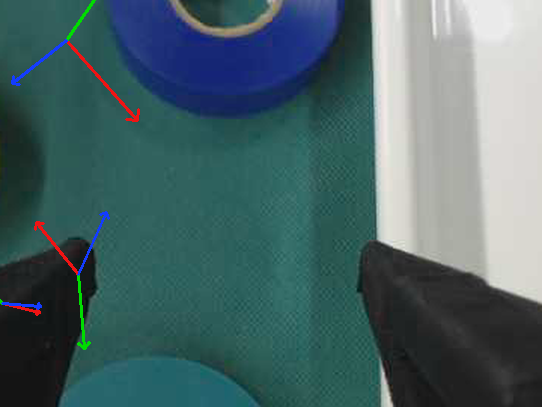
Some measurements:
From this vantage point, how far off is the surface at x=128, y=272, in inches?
11.5

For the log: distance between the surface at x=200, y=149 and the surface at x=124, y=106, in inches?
1.1

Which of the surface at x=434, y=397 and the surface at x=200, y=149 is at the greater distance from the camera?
surface at x=200, y=149

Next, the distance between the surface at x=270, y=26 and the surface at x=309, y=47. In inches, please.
0.5

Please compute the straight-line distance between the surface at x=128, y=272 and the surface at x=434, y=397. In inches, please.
6.9

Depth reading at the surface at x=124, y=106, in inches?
12.2

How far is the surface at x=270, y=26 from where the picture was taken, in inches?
11.9

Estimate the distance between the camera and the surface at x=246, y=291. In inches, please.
11.5

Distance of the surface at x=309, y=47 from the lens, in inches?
11.9

